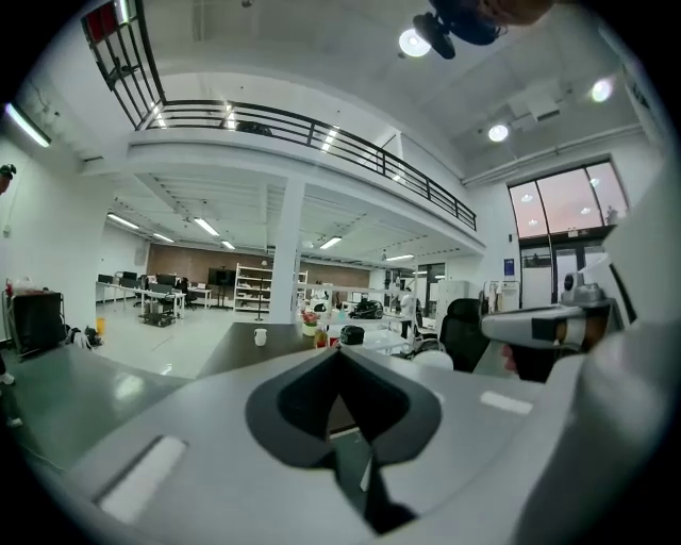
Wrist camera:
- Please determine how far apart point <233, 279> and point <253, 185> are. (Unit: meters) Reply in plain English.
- Between point <233, 279> and point <253, 185>, the distance is 4.478 meters.
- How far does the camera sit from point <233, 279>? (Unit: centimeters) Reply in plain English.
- The estimated depth of point <233, 279> from the camera is 535.1 centimeters.
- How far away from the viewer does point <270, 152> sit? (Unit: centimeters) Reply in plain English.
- The estimated depth of point <270, 152> from the camera is 148.6 centimeters.
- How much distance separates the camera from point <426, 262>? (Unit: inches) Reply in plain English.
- Seen from the camera, point <426, 262> lies at a depth of 221.3 inches.
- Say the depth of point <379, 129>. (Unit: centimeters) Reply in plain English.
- Looking through the camera, point <379, 129> is about 330.4 centimeters away.
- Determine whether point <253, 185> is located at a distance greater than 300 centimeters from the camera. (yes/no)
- no
